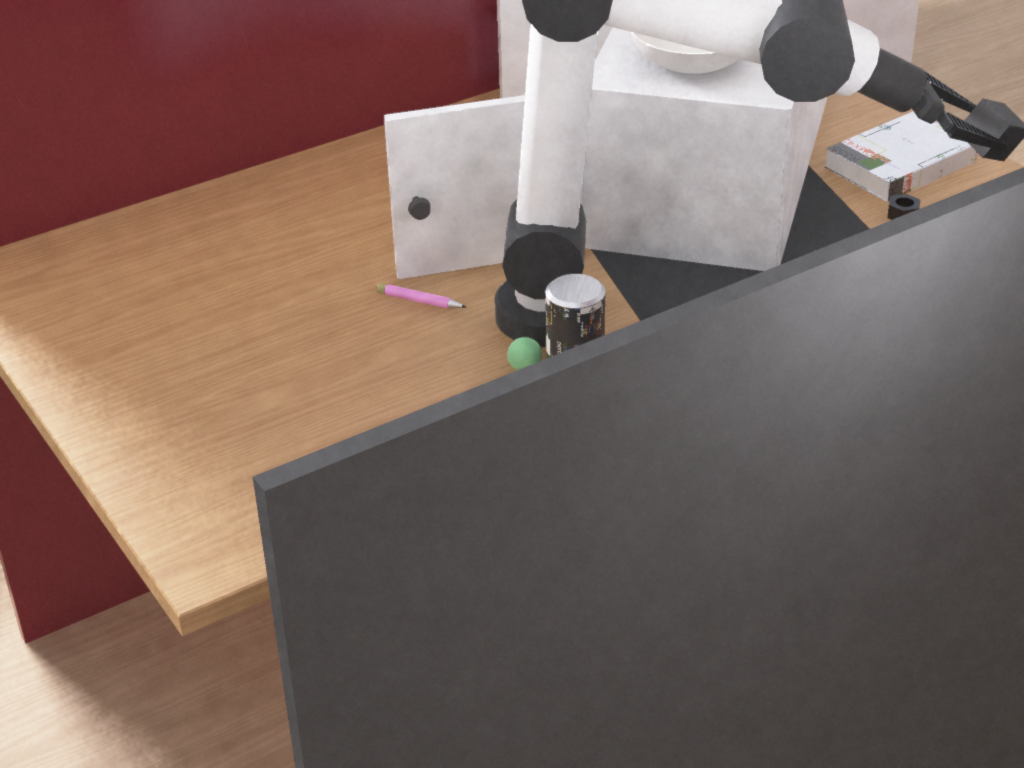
If I'm looking through this camera, how far away is the ball near 524,353? -> 196 cm
If you measured from the camera, would the book near 898,156 or the block near 997,127 be closer? -> the block
From the camera, how far is the spot at pixel 720,207? -> 211 cm
Along the viewing direction, how far away is the nut near 902,205? -> 225 cm
From the camera's point of view, is the spot at pixel 331,381 more than 400 cm away? -> no
